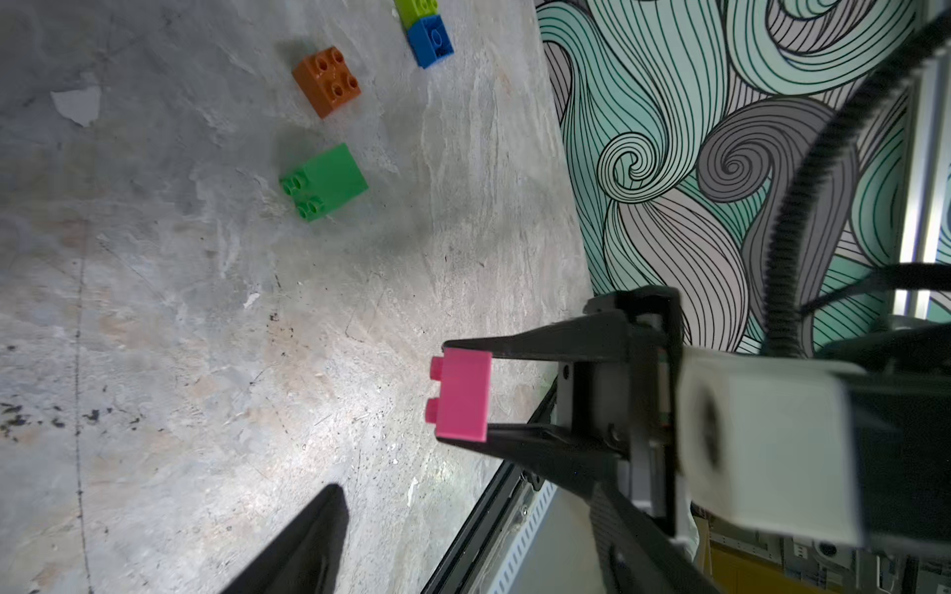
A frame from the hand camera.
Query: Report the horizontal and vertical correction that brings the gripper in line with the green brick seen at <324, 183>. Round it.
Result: Left 10 centimeters / up 5 centimeters
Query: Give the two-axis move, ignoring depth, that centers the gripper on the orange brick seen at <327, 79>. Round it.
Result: Left 10 centimeters / up 11 centimeters
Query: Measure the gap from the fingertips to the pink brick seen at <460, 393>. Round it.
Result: 4 centimeters
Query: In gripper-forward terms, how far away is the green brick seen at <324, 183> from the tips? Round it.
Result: 17 centimeters
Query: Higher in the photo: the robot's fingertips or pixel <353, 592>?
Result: The robot's fingertips
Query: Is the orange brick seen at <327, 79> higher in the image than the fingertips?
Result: Yes
